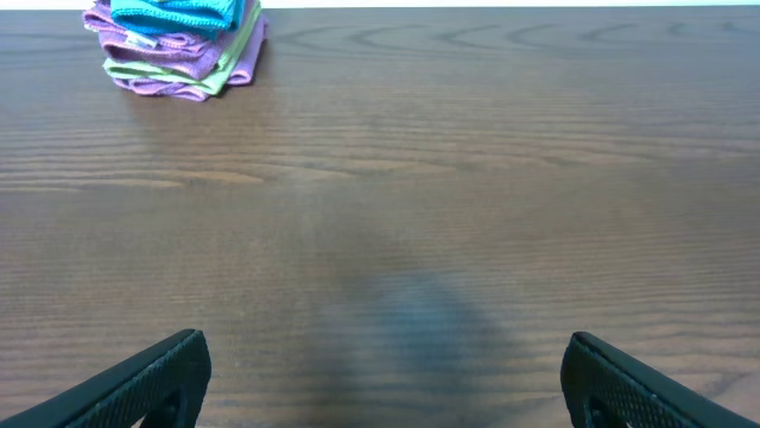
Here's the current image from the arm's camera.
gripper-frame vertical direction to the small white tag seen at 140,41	up
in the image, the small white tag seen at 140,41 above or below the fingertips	above
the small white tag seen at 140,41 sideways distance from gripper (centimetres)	left 20
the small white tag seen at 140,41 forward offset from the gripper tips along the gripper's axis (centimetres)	28
